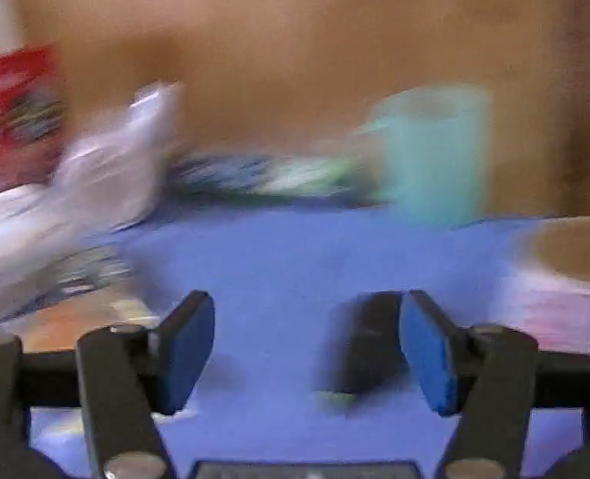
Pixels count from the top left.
Along the viewing direction, how far away is point <43, 104>?

579 mm

Point <322, 295> or point <68, 430>, farther from camera?

Point <322, 295>

What's the as-the-crow-flies distance from point <322, 295> to point <68, 430>?

182 mm

Can you tell how far point <469, 111> is from the camera?

416 mm

Estimate the extra distance from the camera to point <92, 82> compared with point <385, 376>.

414 mm

Along the viewing direction, how far away is point <34, 241>?

415 mm

distance from point <43, 104> to point <385, 376>?

486 mm

